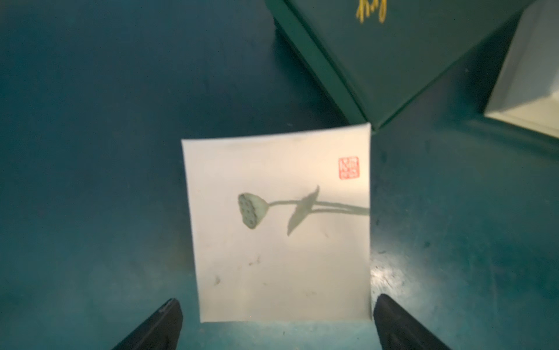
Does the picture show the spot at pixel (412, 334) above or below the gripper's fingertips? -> Below.
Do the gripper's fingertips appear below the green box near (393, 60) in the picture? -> Yes.
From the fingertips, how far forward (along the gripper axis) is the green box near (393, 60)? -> About 3.4 cm.
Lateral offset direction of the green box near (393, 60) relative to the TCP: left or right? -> Right.
